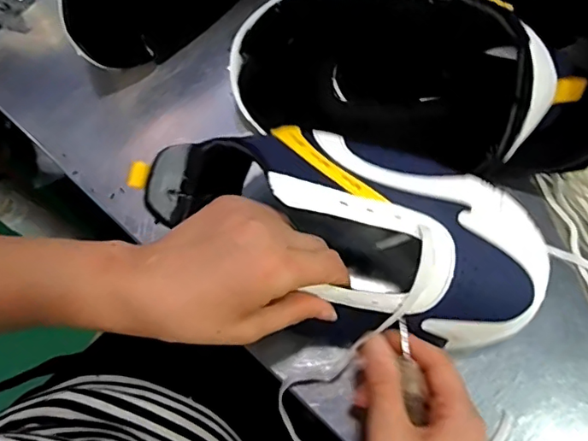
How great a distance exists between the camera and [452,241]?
12.58 inches

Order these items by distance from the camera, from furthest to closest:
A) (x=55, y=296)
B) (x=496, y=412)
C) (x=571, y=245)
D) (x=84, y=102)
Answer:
(x=496, y=412)
(x=84, y=102)
(x=571, y=245)
(x=55, y=296)

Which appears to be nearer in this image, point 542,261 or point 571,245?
point 542,261

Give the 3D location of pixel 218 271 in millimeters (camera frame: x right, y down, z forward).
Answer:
(-40, 27, 279)

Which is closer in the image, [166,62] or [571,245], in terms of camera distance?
[571,245]

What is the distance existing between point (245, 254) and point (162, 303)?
0.170 ft

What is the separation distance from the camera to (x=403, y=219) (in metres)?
0.32

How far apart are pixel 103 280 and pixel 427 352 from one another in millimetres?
197

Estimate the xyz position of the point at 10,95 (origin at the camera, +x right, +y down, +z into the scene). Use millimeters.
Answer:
(-255, -113, 476)

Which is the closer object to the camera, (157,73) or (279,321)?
(279,321)

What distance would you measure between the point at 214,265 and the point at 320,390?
0.16 metres

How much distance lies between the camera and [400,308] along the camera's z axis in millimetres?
326

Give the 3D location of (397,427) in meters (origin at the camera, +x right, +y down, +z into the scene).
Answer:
(0.058, 0.115, 0.292)

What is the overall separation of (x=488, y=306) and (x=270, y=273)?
0.14m

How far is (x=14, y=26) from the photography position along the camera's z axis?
19.38 inches

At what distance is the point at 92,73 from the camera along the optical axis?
46.6 centimetres

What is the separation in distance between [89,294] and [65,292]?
1.3 centimetres

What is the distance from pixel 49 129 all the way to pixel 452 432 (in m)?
0.39

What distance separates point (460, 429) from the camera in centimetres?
29.1

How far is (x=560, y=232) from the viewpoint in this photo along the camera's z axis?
1.377ft

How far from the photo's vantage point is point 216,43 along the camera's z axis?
471 millimetres

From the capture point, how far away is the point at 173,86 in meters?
0.46

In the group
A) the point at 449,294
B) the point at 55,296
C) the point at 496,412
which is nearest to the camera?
the point at 55,296
